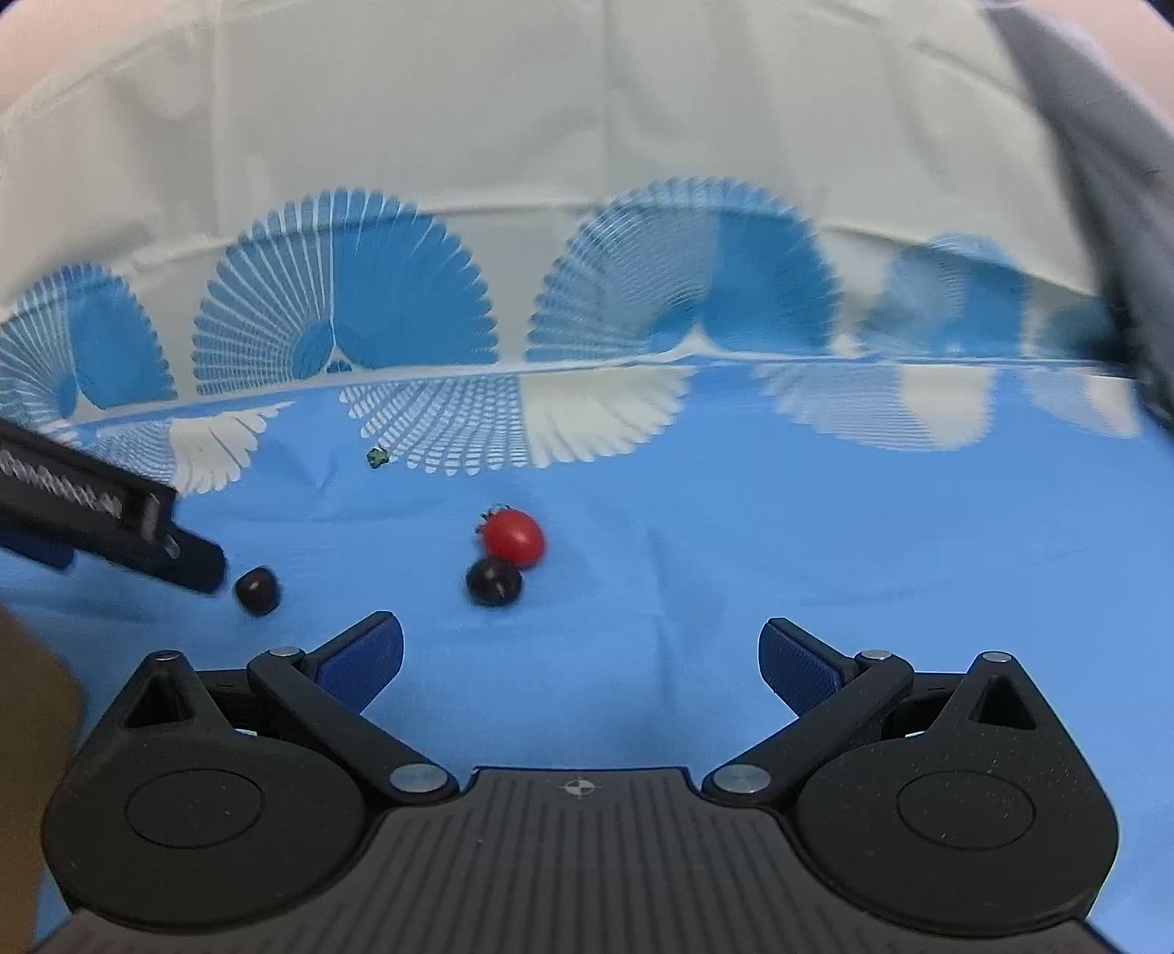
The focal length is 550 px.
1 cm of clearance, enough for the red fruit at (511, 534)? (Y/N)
N

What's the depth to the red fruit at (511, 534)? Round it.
roughly 0.27 m

